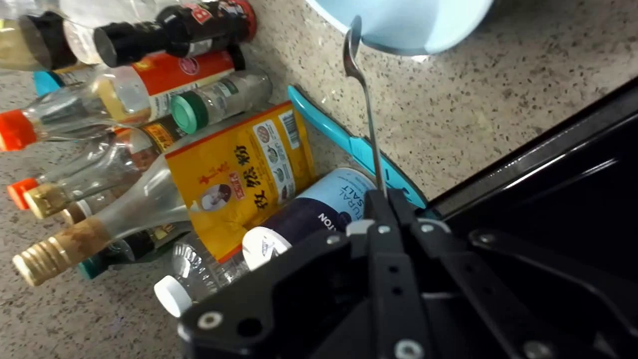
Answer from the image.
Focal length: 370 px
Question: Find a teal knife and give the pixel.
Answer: column 326, row 125

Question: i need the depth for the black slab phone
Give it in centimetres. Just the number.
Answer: not found

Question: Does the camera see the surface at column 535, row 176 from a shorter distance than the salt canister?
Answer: yep

